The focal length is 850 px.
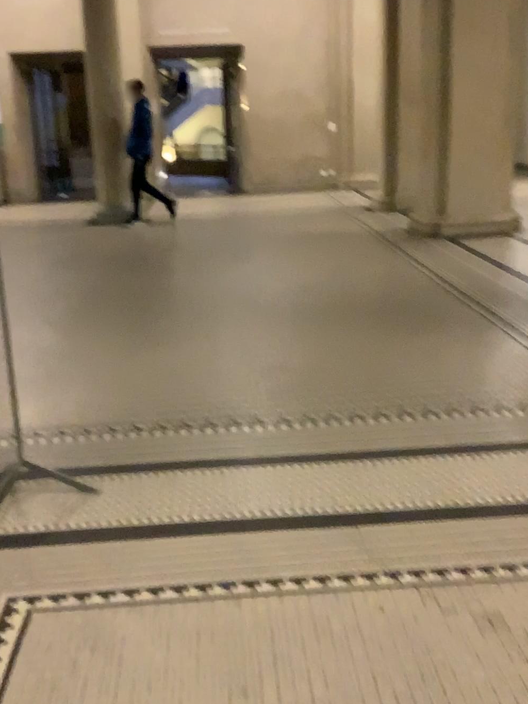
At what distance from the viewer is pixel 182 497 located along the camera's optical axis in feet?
11.8

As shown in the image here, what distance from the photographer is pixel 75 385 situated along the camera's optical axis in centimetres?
496

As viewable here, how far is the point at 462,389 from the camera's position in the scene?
478 cm

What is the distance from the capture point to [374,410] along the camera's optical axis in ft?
14.9

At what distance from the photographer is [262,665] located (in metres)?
2.47

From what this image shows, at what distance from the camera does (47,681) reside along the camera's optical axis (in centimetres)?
243

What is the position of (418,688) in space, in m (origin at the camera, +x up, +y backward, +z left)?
(-0.92, -2.35, -0.42)

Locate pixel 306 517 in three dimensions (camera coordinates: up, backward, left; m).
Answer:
(-0.65, -3.37, -0.17)

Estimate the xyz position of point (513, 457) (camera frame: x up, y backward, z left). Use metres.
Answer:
(-0.48, -3.86, -1.13)

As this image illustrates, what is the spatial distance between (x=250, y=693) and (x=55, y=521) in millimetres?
1306

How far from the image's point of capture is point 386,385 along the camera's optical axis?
488 cm

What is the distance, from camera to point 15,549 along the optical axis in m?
3.16

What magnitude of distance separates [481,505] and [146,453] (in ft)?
5.14

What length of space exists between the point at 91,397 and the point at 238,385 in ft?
2.75

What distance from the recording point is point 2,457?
400 cm
